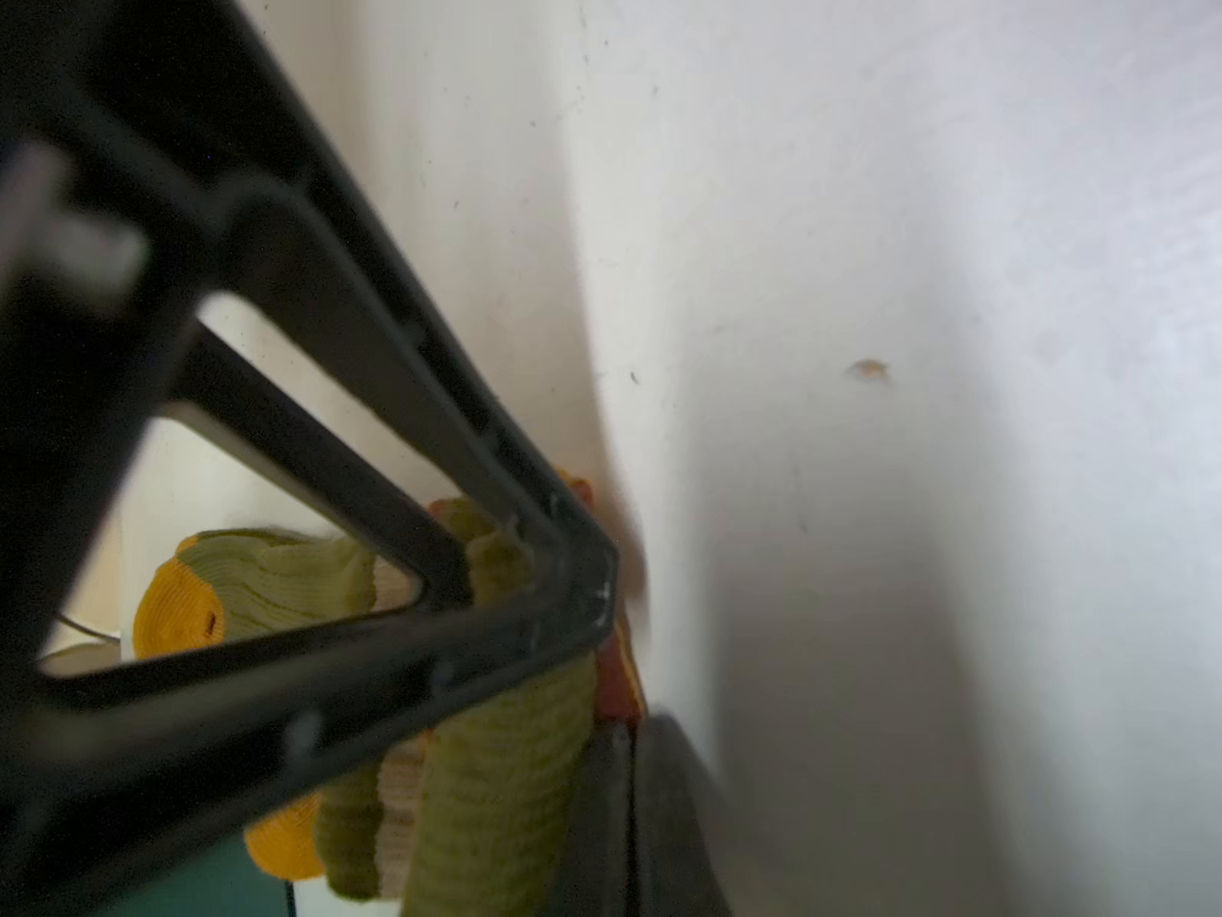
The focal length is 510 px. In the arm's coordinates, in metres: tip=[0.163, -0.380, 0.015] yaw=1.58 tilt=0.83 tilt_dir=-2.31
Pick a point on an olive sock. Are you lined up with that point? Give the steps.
Olive sock: pixel (507, 778)
Going straight down, the gripper lands at: (632, 754)
Offset right in the image ≈ -0.005 m
Offset up in the image ≈ 0.004 m
Image right, in the arm's axes = (cos(yaw), sin(yaw)) = (cos(1.58), sin(1.58)) = (-0.009, 1.000)
Image up, in the arm's axes = (-sin(yaw), cos(yaw)) = (-1.000, -0.009)
Move = offset right × image right + offset up × image up = -0.005 × (-0.009, 1.000) + 0.004 × (-1.000, -0.009) = (-0.004, -0.005) m
New position = tip + move = (0.163, -0.380) + (-0.004, -0.005) = (0.159, -0.385) m
Distance to move = √((-0.004)² + (-0.005)²) = 0.006 m
Lined up (within 0.02 m)? 0.006 < 0.02, so yes
